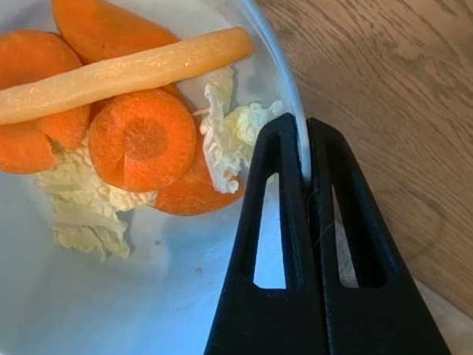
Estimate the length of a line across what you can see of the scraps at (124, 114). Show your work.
True size ≈ 7.6 cm
Endpoints: (26, 29), (229, 204)
Apparent size = √((229 - 26)² + (204 - 29)²) = 268 px
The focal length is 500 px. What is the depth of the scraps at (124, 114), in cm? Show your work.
Distance from the camera = focal length × true size / apparent size = 500 × 7.6 / 268 = 14.2 cm
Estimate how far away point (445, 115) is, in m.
0.652
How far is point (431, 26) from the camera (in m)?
0.607
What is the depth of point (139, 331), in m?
0.141
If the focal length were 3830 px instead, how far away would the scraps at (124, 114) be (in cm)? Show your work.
Distance from the camera = focal length × true size / apparent size = 3830 × 7.6 / 268 = 108.6 cm
